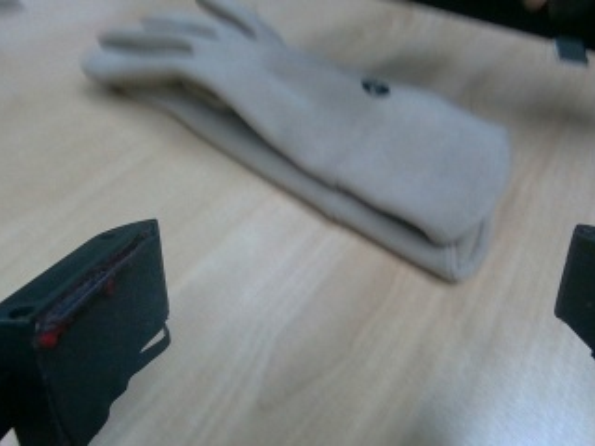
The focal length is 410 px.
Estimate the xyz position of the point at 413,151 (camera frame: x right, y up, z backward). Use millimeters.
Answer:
(54, 33, -183)

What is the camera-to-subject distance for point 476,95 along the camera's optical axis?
0.260 m

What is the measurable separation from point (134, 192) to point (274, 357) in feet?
0.347

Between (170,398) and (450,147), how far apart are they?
0.494 ft

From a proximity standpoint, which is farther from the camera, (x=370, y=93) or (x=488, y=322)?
(x=370, y=93)

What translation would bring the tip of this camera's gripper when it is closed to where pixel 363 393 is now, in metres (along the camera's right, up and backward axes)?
(0.004, -0.046, -0.013)

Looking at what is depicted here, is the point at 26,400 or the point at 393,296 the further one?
the point at 393,296

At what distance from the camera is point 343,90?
205 millimetres

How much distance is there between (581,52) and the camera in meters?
0.306

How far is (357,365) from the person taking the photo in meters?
0.132

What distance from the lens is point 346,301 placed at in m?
0.150

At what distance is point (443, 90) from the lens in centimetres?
26.5

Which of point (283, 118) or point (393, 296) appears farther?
point (283, 118)

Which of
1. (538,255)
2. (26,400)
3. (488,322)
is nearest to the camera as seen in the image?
(26,400)

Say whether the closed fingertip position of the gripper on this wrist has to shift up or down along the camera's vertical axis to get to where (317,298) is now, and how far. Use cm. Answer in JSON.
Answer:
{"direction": "down", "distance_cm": 2.1}

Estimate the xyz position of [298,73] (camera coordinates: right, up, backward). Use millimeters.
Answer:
(1, 79, -212)

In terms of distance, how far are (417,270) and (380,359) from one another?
4.3 centimetres

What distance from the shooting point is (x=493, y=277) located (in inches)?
6.23

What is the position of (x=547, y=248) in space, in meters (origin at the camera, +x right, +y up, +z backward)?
(0.110, -0.011, -0.170)

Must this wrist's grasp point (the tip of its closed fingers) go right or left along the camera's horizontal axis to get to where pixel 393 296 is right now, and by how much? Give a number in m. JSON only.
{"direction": "right", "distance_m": 0.020}

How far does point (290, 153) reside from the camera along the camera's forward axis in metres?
0.198

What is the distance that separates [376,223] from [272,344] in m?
0.070

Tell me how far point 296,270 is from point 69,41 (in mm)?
267

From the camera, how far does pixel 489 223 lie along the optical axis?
0.582 ft

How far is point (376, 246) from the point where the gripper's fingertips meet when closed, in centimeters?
6.0

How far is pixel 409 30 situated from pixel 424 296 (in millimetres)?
266

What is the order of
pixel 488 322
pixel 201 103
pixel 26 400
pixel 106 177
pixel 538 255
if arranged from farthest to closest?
pixel 201 103
pixel 106 177
pixel 538 255
pixel 488 322
pixel 26 400
